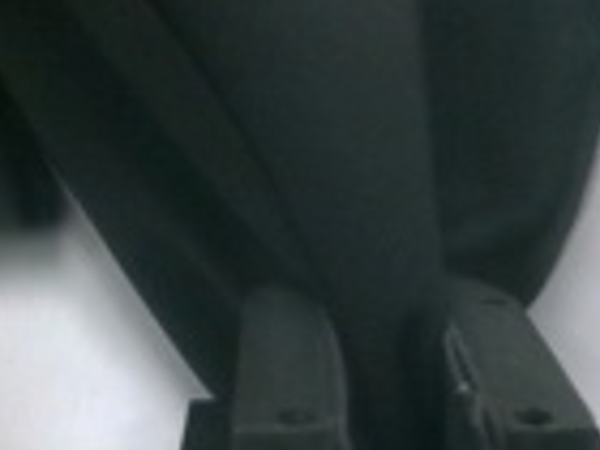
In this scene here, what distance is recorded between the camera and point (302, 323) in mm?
95

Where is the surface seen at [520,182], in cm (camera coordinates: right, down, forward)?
(3.3, -0.6, 14.0)

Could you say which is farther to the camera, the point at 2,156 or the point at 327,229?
the point at 2,156

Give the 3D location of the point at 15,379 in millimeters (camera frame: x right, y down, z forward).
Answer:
(-43, 23, 138)

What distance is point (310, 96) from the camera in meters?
0.12

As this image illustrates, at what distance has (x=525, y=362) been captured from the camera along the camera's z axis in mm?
83

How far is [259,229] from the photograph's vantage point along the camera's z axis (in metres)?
0.11

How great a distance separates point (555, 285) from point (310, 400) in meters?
0.08

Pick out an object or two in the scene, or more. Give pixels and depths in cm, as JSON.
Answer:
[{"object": "fabric", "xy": [327, 143], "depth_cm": 11.8}]

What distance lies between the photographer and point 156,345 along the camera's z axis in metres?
0.14

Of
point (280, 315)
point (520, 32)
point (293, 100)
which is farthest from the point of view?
point (520, 32)

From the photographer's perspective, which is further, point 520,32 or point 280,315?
point 520,32

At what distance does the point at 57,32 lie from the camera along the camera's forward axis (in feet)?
0.44

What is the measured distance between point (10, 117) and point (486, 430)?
0.334 feet

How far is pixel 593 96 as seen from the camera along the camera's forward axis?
15.8 cm

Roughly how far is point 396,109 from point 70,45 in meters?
0.05

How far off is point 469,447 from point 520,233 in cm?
6.1

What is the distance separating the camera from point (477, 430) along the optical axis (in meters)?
0.08
